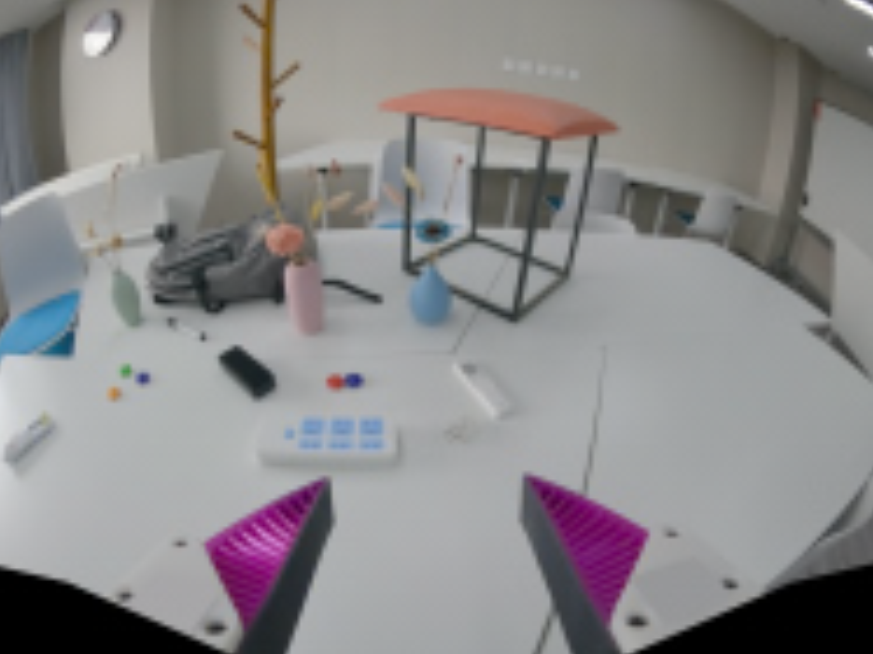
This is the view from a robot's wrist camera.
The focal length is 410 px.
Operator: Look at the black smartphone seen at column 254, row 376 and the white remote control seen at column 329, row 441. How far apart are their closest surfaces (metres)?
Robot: Approximately 0.091 m.
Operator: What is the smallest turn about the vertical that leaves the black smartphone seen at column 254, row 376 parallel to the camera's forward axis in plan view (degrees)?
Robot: Approximately 57 degrees.
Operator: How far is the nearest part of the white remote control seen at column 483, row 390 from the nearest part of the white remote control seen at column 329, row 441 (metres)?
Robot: Approximately 0.166 m.
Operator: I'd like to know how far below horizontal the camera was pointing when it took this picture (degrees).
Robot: Approximately 35 degrees.
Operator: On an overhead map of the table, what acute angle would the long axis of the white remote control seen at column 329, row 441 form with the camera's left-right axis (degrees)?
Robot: Approximately 6 degrees.
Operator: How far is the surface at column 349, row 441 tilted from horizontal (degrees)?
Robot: Approximately 1 degree.
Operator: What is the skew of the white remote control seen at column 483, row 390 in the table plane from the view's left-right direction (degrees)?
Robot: Approximately 61 degrees.
